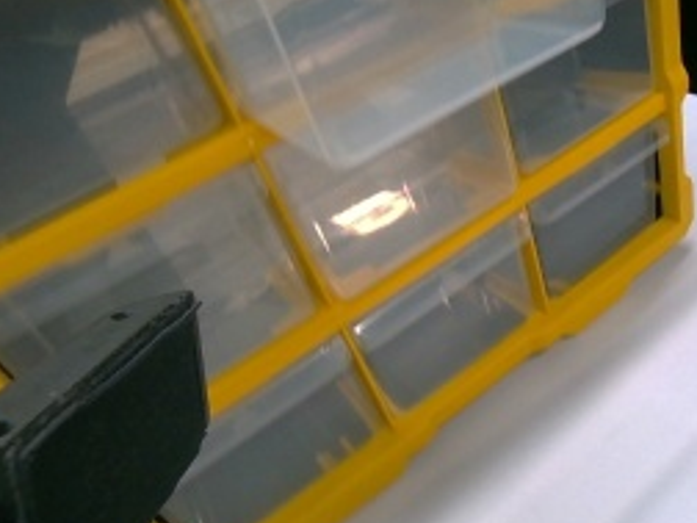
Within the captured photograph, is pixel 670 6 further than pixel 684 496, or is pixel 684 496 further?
pixel 670 6

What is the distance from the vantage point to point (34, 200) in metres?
0.22

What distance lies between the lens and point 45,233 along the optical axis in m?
0.22

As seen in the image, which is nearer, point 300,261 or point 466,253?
point 300,261

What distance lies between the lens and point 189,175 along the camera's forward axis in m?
0.24

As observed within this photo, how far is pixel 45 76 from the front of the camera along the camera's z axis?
211 mm

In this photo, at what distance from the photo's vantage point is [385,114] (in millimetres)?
178

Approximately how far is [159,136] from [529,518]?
24.6 centimetres

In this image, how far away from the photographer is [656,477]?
0.927 feet

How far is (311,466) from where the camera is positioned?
0.33 meters

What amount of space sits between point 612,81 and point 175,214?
24.7 centimetres

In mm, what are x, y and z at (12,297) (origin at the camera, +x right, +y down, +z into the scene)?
(-115, 13, 225)

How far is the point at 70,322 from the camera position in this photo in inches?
9.27

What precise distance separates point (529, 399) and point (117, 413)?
0.32 metres

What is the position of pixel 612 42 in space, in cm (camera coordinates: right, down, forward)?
(14.6, -12.1, 31.6)

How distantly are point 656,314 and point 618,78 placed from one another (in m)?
0.15

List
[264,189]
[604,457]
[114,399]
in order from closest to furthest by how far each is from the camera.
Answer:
[114,399] → [264,189] → [604,457]

